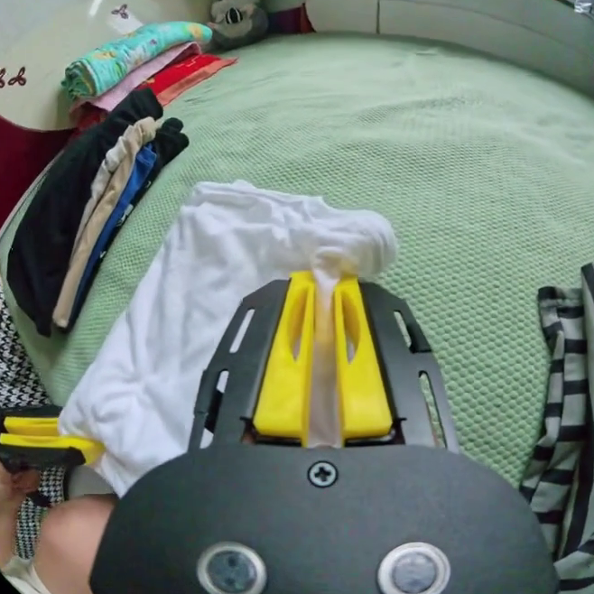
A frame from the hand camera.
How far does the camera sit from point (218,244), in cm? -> 23.6
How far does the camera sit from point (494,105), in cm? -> 30.9
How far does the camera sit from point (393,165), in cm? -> 25.7
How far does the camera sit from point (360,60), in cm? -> 50.3
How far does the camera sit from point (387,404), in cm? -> 6.4
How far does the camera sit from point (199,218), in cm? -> 25.2
